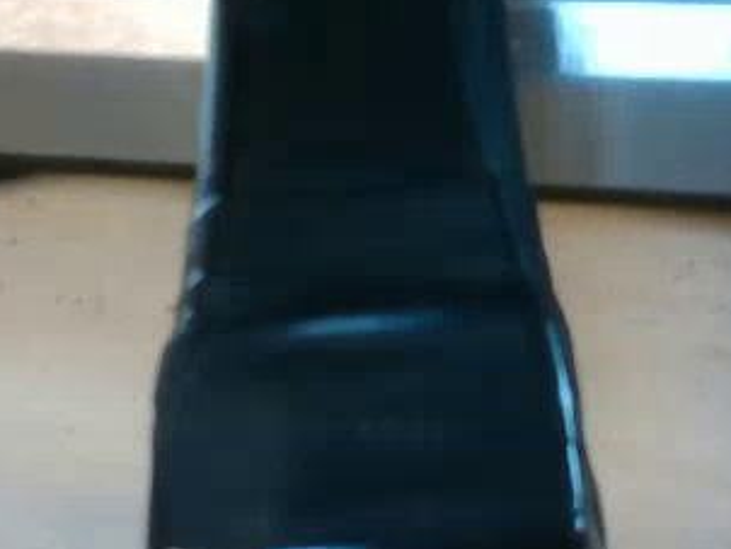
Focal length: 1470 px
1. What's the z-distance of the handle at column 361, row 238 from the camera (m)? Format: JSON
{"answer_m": 0.093}
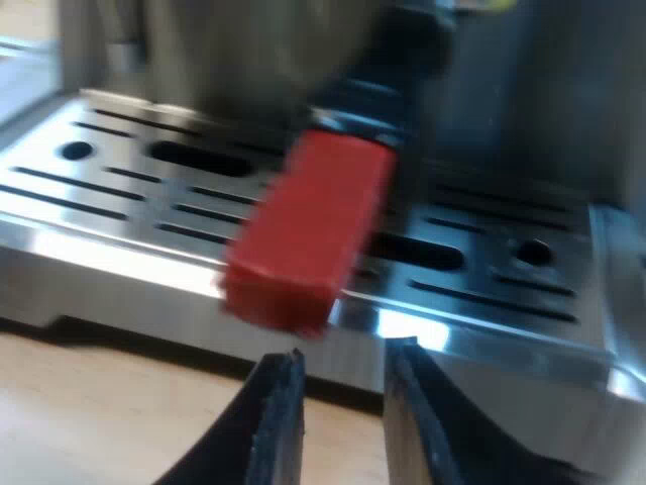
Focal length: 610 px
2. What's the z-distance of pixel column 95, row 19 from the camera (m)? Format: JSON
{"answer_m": 0.318}
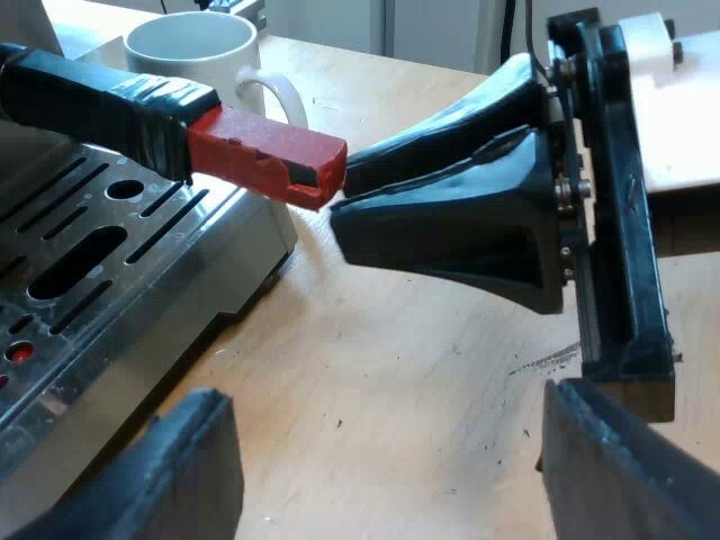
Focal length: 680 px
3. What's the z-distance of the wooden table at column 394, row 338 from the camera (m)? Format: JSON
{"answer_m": 0.357}
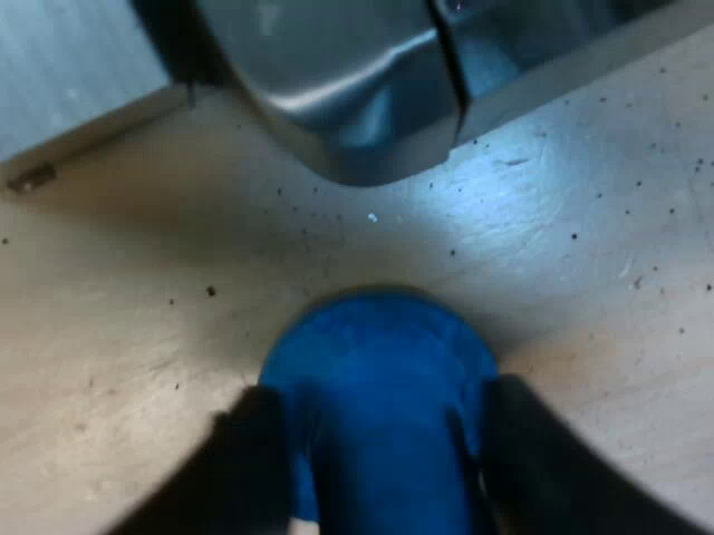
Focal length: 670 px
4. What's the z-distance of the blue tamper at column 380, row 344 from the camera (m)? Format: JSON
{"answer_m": 0.123}
